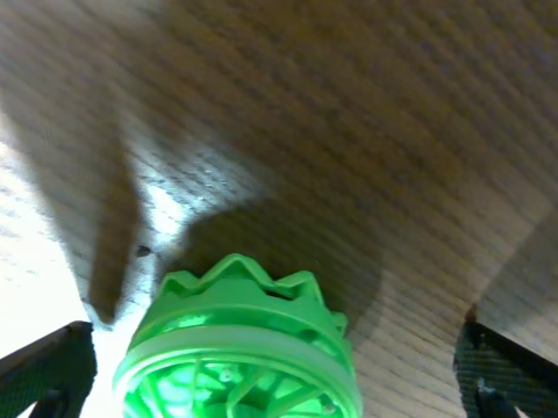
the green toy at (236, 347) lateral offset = 5 millimeters to the left
